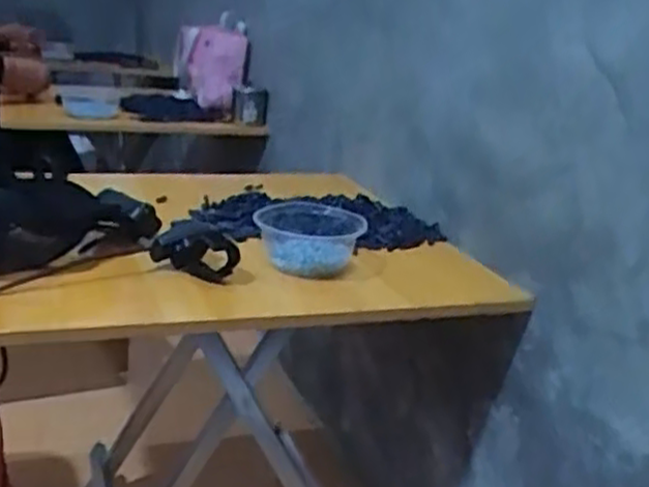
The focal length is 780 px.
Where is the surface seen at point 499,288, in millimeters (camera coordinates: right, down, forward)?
(195, 50, 874)

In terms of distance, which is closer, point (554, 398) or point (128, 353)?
point (554, 398)

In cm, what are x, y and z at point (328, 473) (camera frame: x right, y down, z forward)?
(0.7, 40.5, 138.4)

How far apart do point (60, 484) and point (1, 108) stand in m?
0.93

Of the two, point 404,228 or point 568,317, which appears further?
point 404,228

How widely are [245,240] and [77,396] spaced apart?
0.73 m

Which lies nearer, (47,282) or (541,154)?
(47,282)

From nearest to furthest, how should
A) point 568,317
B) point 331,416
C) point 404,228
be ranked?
point 568,317 → point 404,228 → point 331,416

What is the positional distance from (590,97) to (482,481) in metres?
0.50

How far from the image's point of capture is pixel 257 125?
6.129ft

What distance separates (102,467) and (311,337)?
39.0 cm

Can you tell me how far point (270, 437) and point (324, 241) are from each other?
368mm

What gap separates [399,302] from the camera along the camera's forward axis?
0.88 meters

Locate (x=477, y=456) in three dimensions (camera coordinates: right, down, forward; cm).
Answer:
(20.0, 27.8, 102.8)

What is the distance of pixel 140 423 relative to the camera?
4.122ft

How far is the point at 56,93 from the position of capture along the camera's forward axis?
75.99 inches

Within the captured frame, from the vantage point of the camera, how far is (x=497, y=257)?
1.04m

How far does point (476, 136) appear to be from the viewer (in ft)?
3.85

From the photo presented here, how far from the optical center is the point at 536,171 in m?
0.98

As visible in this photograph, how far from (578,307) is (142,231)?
1.723ft

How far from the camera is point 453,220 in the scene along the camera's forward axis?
118.3cm

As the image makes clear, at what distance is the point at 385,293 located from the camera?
88.9 centimetres

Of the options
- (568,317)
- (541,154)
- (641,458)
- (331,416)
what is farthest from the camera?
(331,416)
